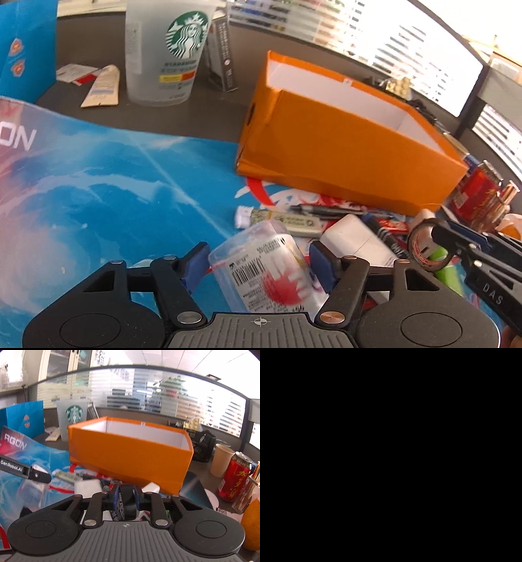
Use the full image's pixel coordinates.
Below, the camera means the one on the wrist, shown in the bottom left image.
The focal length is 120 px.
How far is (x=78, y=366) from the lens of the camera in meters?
0.998

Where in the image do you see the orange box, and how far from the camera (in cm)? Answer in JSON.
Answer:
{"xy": [130, 461], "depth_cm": 23.8}

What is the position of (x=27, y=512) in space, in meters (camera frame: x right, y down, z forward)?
(-0.177, 0.098, 0.151)

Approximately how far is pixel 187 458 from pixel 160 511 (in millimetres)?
159

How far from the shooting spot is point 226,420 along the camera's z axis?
0.394 meters

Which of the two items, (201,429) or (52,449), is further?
(201,429)

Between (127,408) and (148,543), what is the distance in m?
0.553

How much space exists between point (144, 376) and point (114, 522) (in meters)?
0.557

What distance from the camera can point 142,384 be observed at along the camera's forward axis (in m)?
0.461

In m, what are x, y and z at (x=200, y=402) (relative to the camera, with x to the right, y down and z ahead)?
(0.324, -0.242, 0.413)

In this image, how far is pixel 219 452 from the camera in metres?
0.290

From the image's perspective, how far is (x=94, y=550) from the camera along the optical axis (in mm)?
37

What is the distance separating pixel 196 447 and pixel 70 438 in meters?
0.422

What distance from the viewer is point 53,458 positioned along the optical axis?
33.1 centimetres

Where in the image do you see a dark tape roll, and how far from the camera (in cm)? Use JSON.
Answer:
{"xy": [128, 501], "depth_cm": 11.1}

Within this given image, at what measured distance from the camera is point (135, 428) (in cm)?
41.0

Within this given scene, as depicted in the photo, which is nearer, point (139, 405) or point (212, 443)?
point (212, 443)

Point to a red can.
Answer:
(234, 478)

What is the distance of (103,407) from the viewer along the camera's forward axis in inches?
21.80

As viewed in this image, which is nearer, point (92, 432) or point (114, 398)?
point (92, 432)
